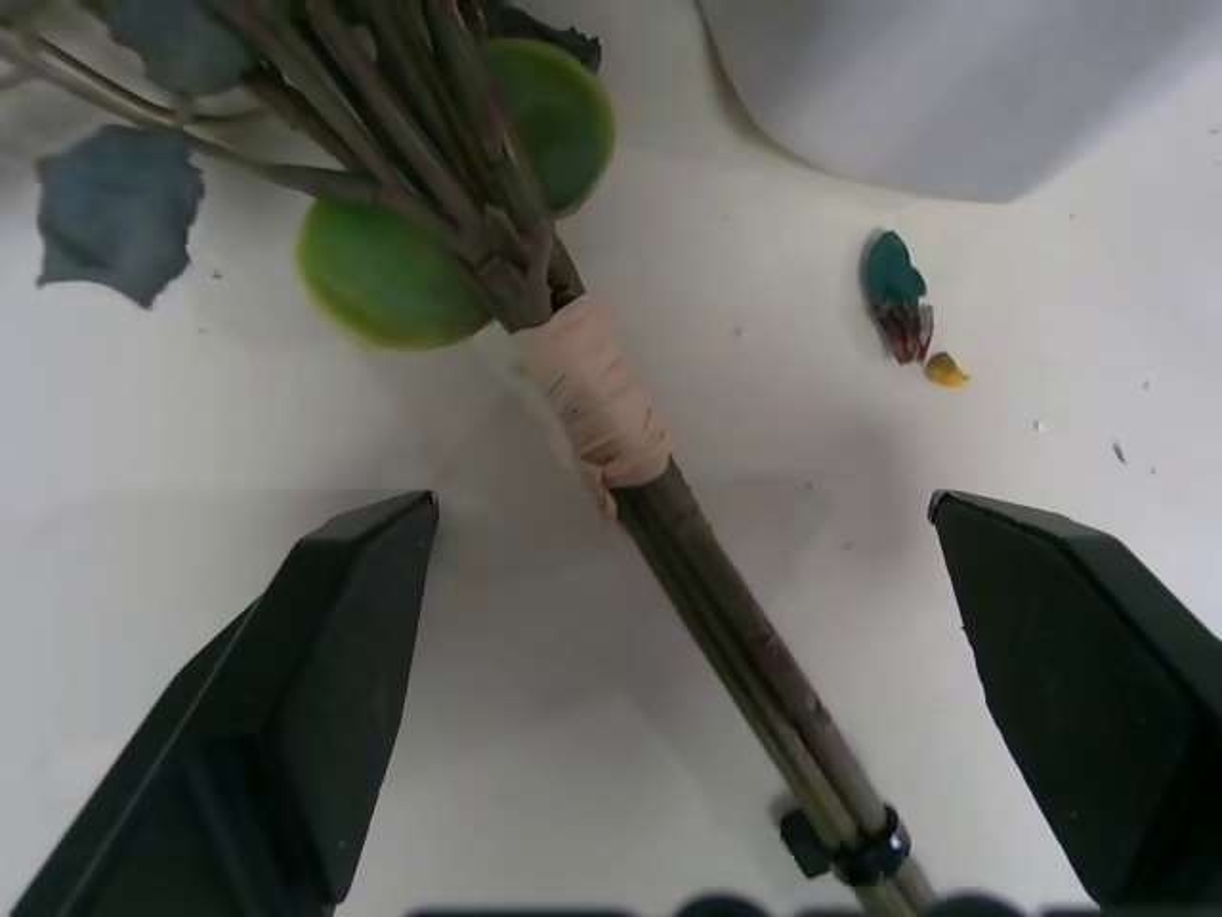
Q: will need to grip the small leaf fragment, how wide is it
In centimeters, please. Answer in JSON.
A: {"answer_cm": 1.1}
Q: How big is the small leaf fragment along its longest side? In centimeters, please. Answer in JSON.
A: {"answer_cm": 2.4}
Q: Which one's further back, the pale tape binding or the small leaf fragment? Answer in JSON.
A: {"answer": "small leaf fragment"}
